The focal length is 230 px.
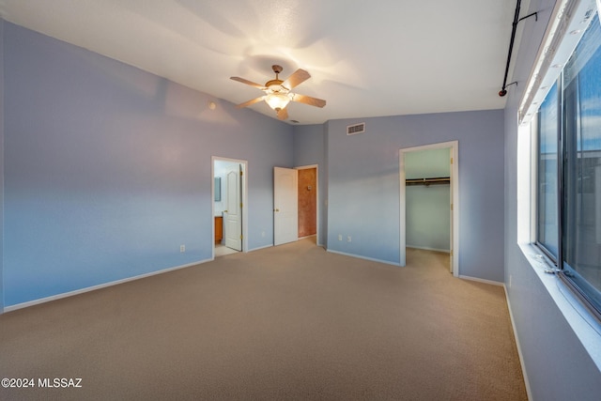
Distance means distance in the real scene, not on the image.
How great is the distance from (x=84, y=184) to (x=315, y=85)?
132 inches

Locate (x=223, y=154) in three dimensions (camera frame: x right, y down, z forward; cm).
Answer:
(-153, -92, 453)

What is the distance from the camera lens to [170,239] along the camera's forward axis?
3.78 m

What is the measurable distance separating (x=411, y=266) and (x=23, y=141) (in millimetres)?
5557

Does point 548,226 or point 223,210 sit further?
point 223,210

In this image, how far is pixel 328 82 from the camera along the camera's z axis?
3.16m

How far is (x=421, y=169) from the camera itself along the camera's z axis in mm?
5188

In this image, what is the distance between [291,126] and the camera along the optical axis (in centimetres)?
601

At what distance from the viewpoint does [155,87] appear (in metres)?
3.53

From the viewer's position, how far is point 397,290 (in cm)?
296

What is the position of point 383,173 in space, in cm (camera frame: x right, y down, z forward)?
(156, -51, 425)

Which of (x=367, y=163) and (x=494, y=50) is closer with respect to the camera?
(x=494, y=50)

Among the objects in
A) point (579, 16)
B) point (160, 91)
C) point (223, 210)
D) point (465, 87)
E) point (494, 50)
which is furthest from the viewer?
point (223, 210)

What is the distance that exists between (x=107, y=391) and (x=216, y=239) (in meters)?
4.55

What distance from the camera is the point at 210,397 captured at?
1422mm

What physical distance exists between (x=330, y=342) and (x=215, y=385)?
92 cm

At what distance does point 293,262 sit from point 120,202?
2.87 metres

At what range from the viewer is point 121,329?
2123mm

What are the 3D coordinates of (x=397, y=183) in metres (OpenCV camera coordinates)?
(1.76, -0.31, 4.09)

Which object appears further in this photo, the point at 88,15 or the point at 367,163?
the point at 367,163

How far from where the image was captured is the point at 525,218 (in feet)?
6.57

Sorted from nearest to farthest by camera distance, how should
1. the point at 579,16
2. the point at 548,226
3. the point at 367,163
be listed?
the point at 579,16 < the point at 548,226 < the point at 367,163

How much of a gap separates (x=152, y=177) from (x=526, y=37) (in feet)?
15.2
